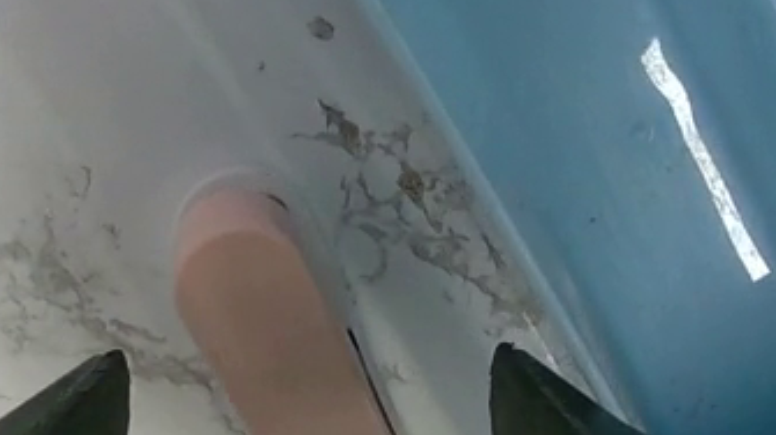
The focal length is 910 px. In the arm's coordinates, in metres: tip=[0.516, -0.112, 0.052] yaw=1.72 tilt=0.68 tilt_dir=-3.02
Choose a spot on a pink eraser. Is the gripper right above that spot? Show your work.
Pink eraser: pixel (249, 299)
Where the gripper would land: (306, 370)
Error right in the image ≈ -0.009 m
Error up in the image ≈ 0.013 m
Image right, in the arm's axes = (cos(yaw), sin(yaw)) = (cos(1.72), sin(1.72)) = (-0.149, 0.989)
Image up, in the arm's axes = (-sin(yaw), cos(yaw)) = (-0.989, -0.149)
Move = error right * image right + error up * image up = -0.009 * (-0.149, 0.989) + 0.013 * (-0.989, -0.149) = (-0.012, -0.011) m
Goal = tip + move = (0.516, -0.112) + (-0.012, -0.011) = (0.504, -0.123) m
Distance to move = sqrt((-0.012)^2 + (-0.011)^2) = 0.016 m
Lined up (within 0.02 m)? 0.016 < 0.02, so yes
